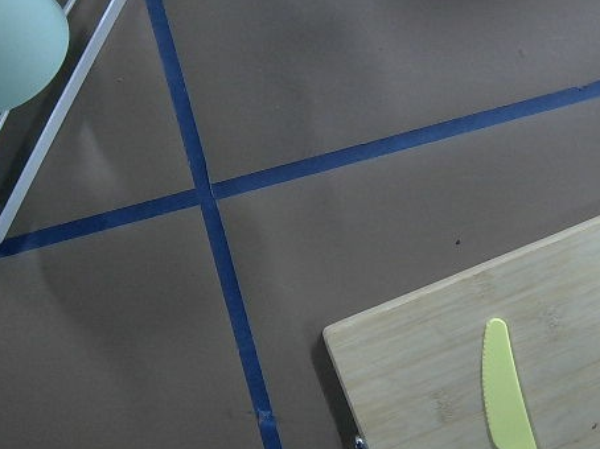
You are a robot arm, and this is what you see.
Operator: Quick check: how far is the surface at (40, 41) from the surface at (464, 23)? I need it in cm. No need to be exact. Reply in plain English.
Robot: The direct distance between the surface at (40, 41) and the surface at (464, 23) works out to 24 cm.
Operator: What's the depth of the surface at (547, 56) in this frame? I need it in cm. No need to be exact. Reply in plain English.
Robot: The surface at (547, 56) lies at roughly 36 cm from the camera.
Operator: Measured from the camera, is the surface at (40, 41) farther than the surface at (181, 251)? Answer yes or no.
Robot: no
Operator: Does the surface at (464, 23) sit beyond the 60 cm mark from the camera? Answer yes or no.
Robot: no
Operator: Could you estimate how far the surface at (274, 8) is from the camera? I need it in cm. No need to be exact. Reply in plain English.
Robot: The camera sees the surface at (274, 8) at a depth of 36 cm.
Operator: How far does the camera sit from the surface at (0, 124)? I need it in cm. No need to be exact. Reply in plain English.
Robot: The surface at (0, 124) has a depth from the camera of 35 cm.
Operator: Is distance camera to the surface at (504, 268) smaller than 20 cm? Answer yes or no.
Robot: no
